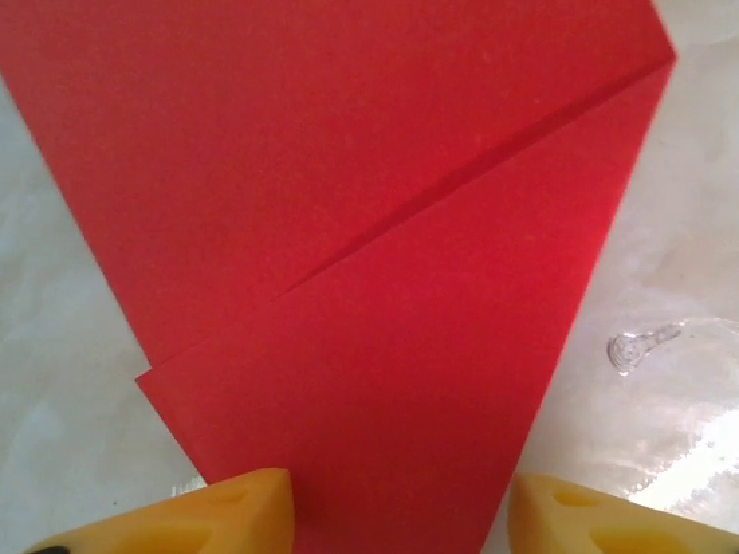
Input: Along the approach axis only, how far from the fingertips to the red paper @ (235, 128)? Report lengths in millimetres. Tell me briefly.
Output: Around 28 mm forward.
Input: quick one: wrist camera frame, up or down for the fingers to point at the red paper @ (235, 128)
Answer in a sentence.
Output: Nudge it up.
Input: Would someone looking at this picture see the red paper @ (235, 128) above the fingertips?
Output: Yes.
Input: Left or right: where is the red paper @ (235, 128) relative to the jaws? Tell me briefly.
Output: Should be left.
